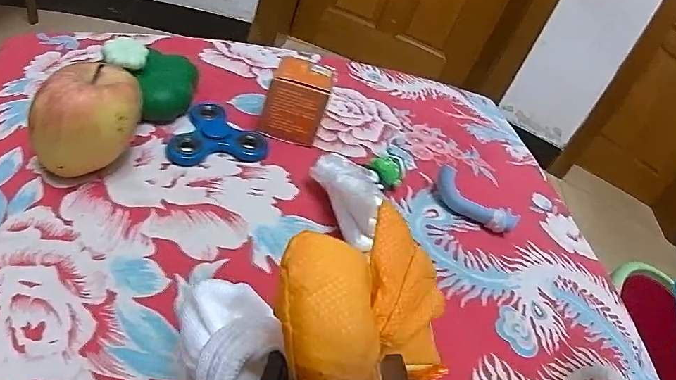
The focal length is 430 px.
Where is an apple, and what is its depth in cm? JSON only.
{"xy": [83, 117], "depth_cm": 19.6}
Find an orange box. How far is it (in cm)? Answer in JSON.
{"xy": [298, 99], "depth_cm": 29.0}
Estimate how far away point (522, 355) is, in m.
0.254
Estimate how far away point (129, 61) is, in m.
0.268
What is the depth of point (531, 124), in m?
1.557
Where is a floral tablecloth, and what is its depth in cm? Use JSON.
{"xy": [16, 296], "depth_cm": 17.6}
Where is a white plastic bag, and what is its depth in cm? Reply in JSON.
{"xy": [354, 205], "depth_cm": 24.5}
